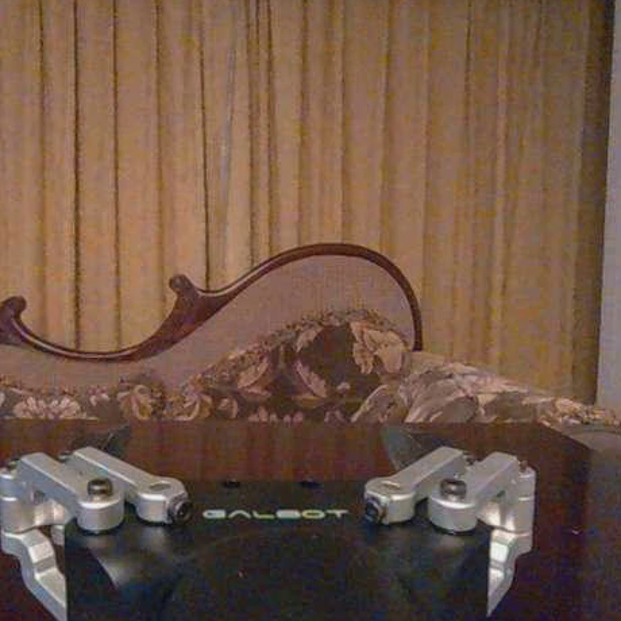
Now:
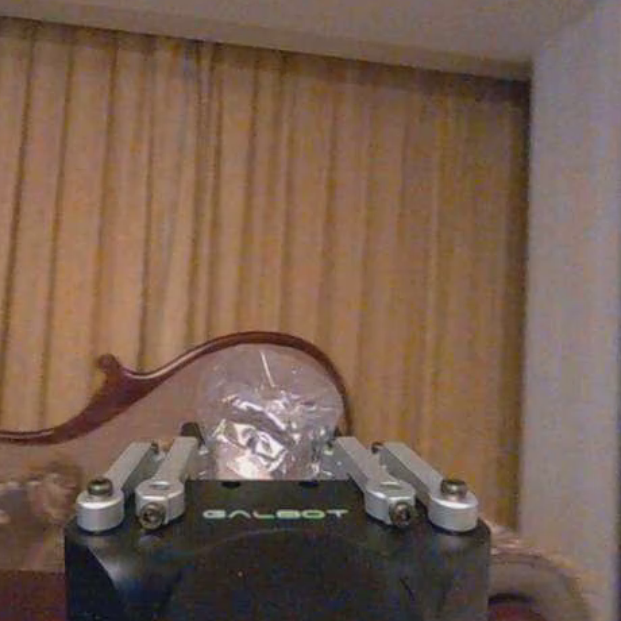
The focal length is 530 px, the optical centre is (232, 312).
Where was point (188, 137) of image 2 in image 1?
[238, 53]
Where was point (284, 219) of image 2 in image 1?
[341, 131]
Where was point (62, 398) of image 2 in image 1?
[139, 318]
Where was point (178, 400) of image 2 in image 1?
[249, 312]
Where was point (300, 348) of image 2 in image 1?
[365, 258]
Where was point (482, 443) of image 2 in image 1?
[556, 347]
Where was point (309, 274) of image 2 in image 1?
[370, 186]
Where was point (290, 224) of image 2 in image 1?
[348, 136]
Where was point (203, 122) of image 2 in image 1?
[252, 36]
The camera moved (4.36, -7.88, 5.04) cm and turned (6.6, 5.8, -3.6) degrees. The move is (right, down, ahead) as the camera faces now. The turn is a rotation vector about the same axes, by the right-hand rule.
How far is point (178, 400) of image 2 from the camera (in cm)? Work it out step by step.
Same point in image 1: (249, 312)
Lens distortion: small
Corrected for the turn = (249, 312) rotated by (-6.6, -5.8, 3.6) degrees = (193, 373)
Parallax in y = 373 - 400 = -27 px
Pixels from centre = 373 - 312 = 61 px
Depth = (focal length · move down - pixels from centre · move ahead) / parallax = (530 · (-7.88) - 61 · 5.04) / (-27) = (-4176.4 - 307.44) / (-27) = -4483.84 / (-27) = 166.1 cm
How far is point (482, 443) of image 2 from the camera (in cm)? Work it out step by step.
Same point in image 1: (556, 347)
Lens distortion: small
Corrected for the turn = (556, 347) rotated by (-6.6, -5.8, 3.6) degrees = (486, 423)
Parallax in y = 423 - 443 = -20 px
Pixels from centre = 423 - 312 = 111 px
Depth = (focal length · move down - pixels from centre · move ahead) / parallax = (530 · (-7.88) - 111 · 5.04) / (-20) = (-4176.4 - 559.44) / (-20) = -4735.84 / (-20) = 236.8 cm
